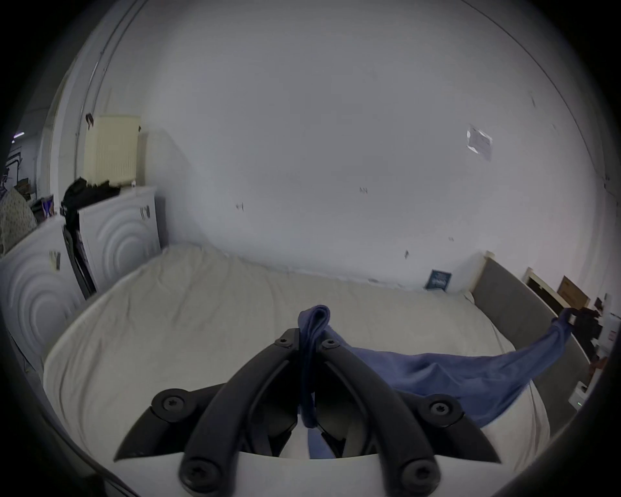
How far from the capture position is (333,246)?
999 mm

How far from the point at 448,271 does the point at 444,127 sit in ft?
2.885

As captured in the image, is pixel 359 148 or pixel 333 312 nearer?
pixel 333 312

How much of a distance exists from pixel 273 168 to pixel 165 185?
81.5 centimetres

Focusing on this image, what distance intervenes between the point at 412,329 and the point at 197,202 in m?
1.341

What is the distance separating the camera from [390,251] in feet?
3.207

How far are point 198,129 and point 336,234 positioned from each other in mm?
1033

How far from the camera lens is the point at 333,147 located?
2.639 ft

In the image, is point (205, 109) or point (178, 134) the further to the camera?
point (178, 134)

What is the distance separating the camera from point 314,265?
41.49 inches

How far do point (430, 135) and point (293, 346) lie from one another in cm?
109.4

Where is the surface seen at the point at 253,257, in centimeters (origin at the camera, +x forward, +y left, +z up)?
(107.9, 34.5, -4.9)

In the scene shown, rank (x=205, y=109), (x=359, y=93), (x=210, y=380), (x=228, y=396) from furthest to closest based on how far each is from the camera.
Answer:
(x=205, y=109), (x=359, y=93), (x=210, y=380), (x=228, y=396)

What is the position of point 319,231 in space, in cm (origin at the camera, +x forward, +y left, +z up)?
(97.7, -4.5, 9.6)

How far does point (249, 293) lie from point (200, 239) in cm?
65.7

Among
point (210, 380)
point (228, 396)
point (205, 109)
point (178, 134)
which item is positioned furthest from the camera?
point (178, 134)

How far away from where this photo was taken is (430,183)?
2.652 ft

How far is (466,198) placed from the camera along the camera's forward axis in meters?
0.800

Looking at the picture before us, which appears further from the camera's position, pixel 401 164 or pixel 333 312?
pixel 401 164

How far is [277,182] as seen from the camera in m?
0.900

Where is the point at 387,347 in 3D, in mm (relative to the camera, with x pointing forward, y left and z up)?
(556, -270, -348)

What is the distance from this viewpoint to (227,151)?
2.796 ft

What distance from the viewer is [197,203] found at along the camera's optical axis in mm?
988
